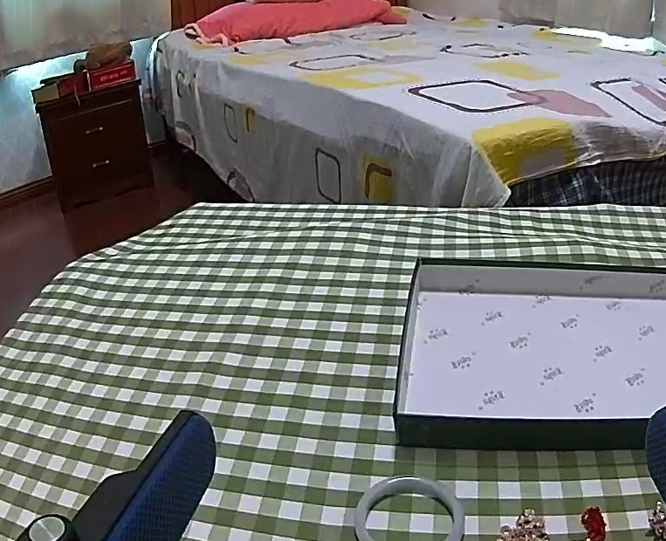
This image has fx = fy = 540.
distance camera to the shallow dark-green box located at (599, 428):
320 millimeters
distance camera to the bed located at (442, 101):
918 millimeters
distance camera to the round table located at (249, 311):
529 millimeters
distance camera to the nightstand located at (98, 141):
2045 millimeters
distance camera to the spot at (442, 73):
1153 millimeters
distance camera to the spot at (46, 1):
1899 millimeters
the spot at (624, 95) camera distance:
1083 millimeters
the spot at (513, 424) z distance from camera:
332 millimeters
